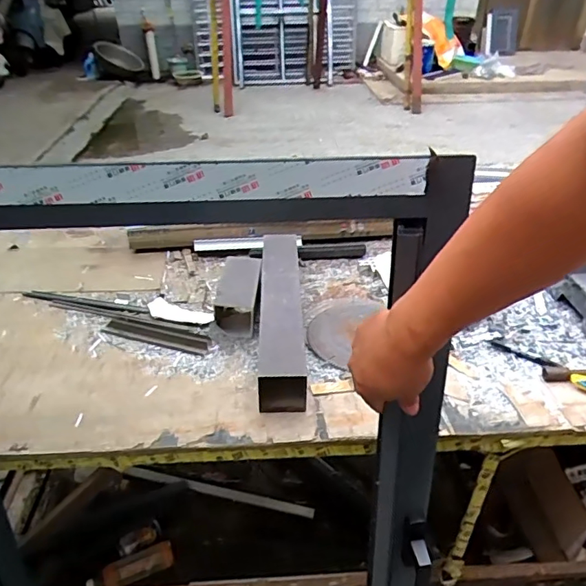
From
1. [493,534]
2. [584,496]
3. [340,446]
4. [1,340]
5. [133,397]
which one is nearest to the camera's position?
[340,446]

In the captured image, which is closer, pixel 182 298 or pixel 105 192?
pixel 105 192

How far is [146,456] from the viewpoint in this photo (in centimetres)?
79.6

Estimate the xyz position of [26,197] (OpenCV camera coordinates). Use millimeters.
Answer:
(-291, -105, 555)

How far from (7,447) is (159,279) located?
0.54m

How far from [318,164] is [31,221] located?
12.74 inches

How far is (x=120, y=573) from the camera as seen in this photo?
127.5 cm

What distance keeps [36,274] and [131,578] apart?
0.80 meters

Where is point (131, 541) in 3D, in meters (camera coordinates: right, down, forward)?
(-0.427, 0.659, 1.347)

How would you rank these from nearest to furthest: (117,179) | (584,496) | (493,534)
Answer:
(117,179), (584,496), (493,534)

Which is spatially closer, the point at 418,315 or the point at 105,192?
the point at 418,315

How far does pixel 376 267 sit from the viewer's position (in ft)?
4.09

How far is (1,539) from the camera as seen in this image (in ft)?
2.80

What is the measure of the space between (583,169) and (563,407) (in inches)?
23.41

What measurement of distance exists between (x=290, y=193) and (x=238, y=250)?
0.74 m

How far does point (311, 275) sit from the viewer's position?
1.27 m

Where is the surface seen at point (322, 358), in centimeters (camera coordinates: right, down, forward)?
(5.8, 12.8, 99.0)

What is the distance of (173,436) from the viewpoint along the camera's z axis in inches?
31.64

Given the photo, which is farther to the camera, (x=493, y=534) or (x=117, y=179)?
(x=493, y=534)

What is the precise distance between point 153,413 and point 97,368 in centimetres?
19.6

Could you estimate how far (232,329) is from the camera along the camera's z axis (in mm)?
1083

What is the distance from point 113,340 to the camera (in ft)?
3.42

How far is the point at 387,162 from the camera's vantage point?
554 mm
